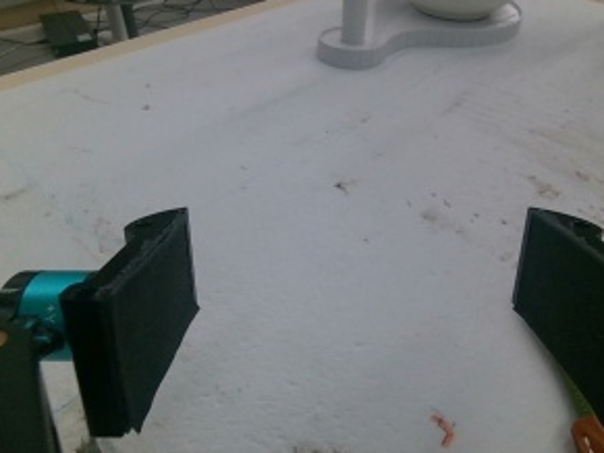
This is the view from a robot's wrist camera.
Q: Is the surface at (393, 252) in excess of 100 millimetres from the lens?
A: yes
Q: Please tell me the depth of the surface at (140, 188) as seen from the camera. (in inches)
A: I'd estimate 9.7 inches.
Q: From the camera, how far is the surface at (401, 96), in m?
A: Around 0.329 metres.
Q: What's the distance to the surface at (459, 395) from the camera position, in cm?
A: It's about 16.1 centimetres away.
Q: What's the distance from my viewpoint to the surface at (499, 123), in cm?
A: Maybe 30.5 centimetres.
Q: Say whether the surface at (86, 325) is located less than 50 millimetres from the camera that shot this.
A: no
